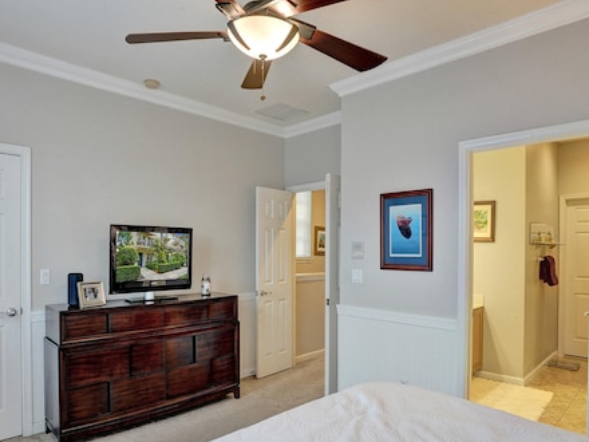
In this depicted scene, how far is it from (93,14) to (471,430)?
3.09m

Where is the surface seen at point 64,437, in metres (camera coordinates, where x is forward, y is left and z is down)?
(2.84, 1.61, 1.52)

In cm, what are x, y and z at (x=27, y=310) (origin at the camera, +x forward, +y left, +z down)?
(318, 204, 69)

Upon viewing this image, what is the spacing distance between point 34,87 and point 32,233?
1.13 m

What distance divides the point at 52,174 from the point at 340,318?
2.66 meters

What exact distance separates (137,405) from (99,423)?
287mm

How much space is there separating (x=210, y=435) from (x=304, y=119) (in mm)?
3294

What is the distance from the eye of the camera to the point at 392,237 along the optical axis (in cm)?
331

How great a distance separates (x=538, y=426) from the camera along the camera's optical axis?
1.61 meters

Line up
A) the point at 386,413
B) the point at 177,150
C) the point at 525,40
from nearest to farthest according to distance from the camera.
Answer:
the point at 386,413, the point at 525,40, the point at 177,150

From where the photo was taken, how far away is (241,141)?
469 cm

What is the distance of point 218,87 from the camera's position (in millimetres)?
3854

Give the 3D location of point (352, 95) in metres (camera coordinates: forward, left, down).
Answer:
(3.69, -0.51, -1.08)

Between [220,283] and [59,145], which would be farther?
[220,283]

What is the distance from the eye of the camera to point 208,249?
4308 millimetres

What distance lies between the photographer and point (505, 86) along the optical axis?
2802 mm

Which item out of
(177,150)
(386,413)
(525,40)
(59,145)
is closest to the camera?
(386,413)

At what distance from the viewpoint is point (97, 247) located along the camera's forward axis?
3.56 m

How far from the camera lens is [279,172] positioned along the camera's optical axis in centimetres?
504

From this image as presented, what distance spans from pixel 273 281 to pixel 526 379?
2940 mm

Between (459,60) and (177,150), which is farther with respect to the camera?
(177,150)

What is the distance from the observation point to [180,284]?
3.95 meters

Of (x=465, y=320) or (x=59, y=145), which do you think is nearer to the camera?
(x=465, y=320)
